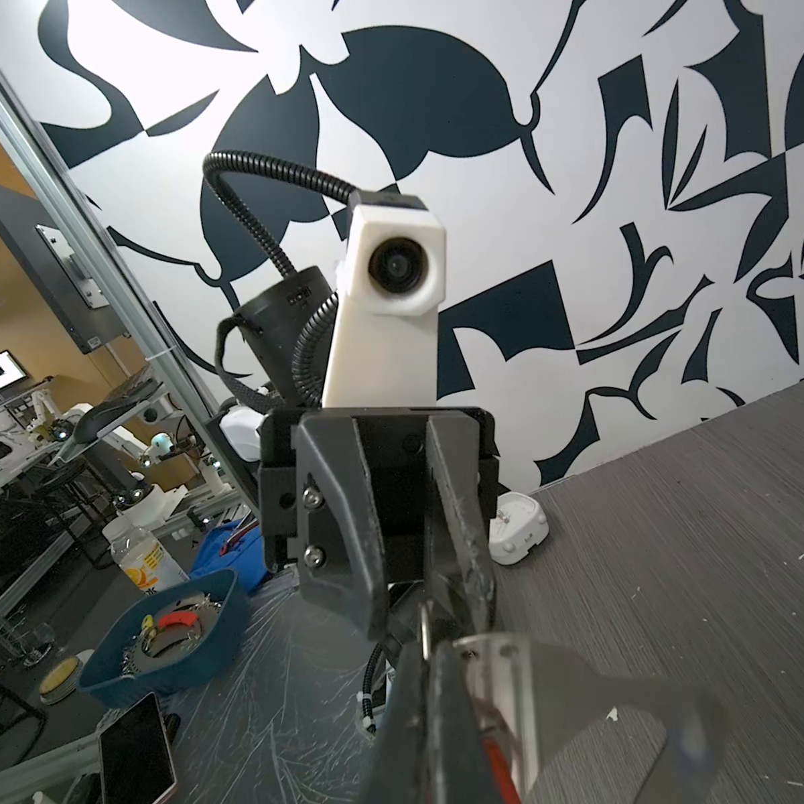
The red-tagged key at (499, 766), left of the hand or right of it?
right
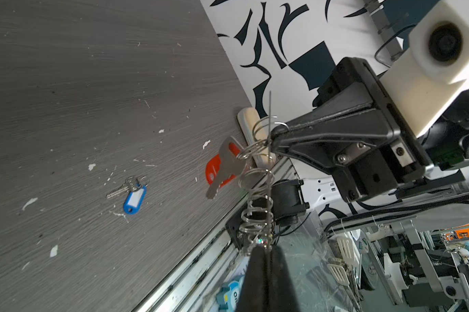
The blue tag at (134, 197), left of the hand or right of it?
left
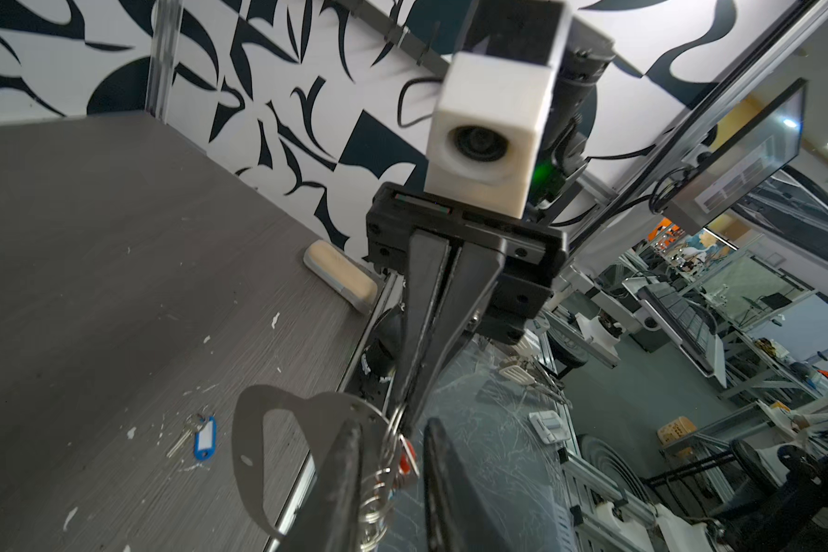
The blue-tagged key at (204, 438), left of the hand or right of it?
left
